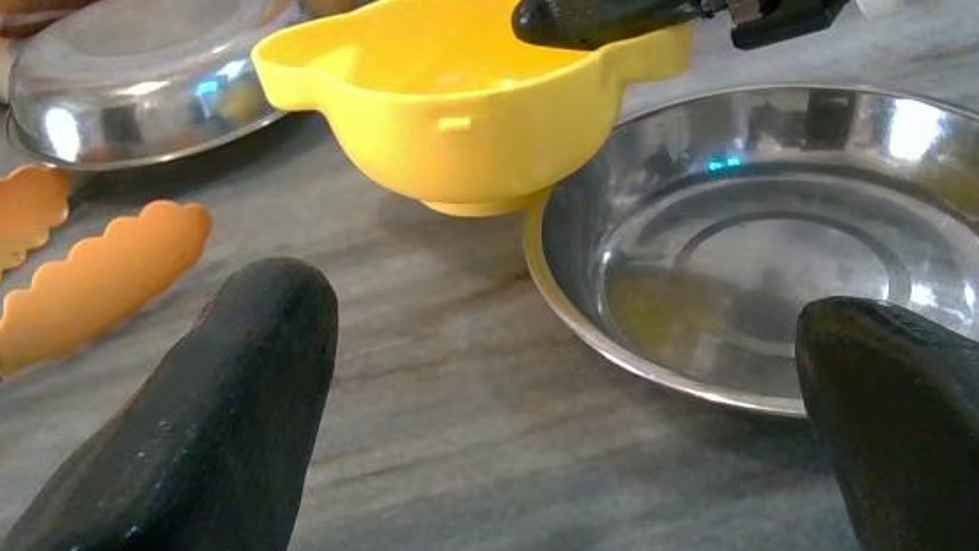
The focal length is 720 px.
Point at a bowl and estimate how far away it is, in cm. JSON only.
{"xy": [464, 116], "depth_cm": 20.2}
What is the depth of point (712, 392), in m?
0.16
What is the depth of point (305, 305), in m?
0.09
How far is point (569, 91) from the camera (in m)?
0.20
